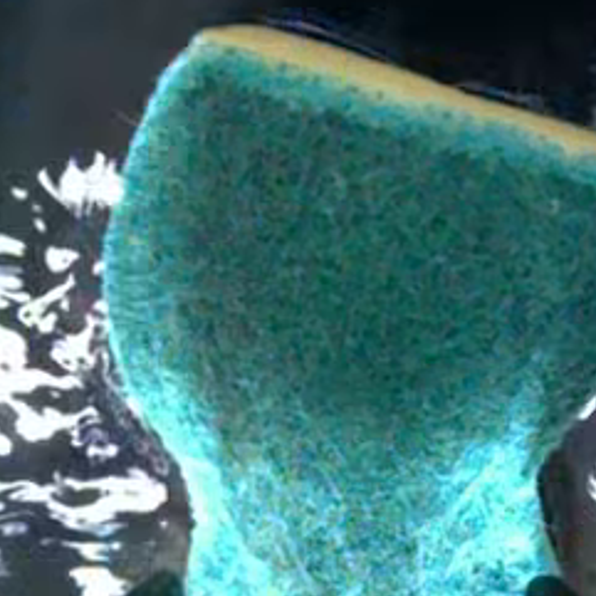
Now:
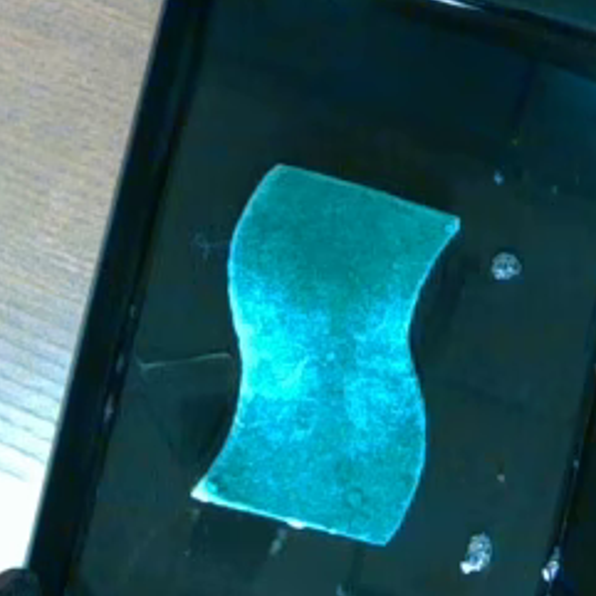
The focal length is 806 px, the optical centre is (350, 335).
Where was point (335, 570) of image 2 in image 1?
out of view
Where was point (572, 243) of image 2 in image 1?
out of view
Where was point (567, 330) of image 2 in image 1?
out of view
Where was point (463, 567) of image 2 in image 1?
out of view
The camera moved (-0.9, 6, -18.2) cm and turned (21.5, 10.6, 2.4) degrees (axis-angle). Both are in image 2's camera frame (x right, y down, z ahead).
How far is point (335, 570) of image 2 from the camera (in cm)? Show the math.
Match in image 1: out of view, so can't triangulate
Depth by eye ≈ 29.2 cm
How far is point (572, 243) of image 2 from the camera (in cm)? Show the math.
Match in image 1: out of view, so can't triangulate
Depth by eye ≈ 30.3 cm
